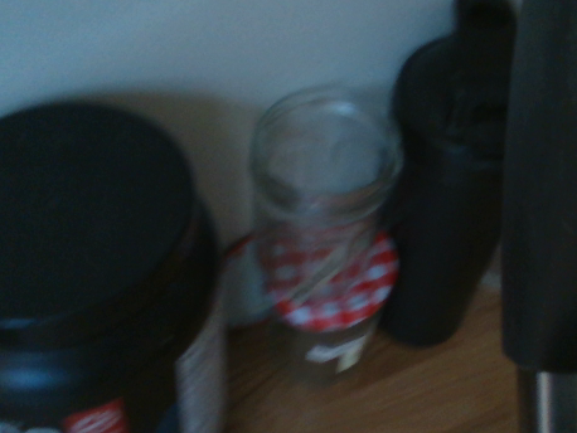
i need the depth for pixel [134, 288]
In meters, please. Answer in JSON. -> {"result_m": 0.282}
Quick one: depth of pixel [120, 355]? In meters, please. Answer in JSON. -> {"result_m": 0.300}
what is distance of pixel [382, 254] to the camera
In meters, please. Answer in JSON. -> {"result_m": 0.438}
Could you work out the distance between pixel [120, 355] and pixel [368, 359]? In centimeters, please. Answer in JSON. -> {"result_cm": 25.7}
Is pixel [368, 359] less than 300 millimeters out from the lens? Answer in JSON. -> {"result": false}
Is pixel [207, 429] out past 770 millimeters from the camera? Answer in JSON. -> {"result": false}
